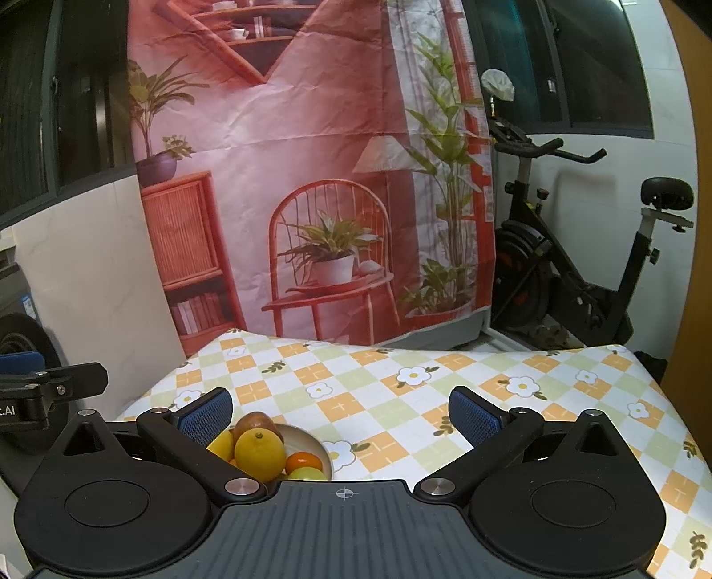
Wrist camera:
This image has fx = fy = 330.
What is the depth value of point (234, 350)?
I'd say 68.9 centimeters.
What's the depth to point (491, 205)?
120.7 centimeters.
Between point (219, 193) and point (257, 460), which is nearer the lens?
Should be point (257, 460).
